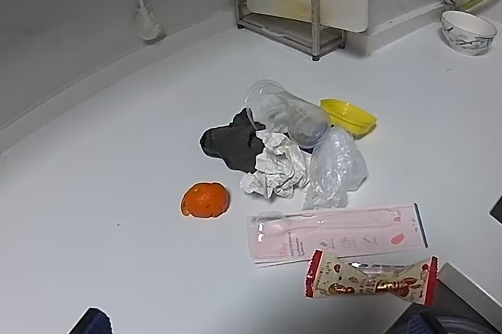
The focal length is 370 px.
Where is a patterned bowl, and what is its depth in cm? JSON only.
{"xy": [469, 32], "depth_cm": 53.9}
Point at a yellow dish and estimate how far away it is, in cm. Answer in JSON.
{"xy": [347, 116], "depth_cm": 47.0}
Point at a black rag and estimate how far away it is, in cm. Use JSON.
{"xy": [232, 146], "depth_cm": 42.4}
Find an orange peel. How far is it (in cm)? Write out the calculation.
Pixel: (205, 199)
Edge pixels: (181, 200), (230, 200)
Span in the image = 230 − 181 = 49 px
Actual span ≈ 5.3 cm
Depth = focal length × actual span / span in the image = 370 × 5.3 / 49 = 40.0 cm
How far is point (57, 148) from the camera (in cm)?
50.6
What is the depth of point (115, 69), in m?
0.58
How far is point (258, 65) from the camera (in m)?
0.59
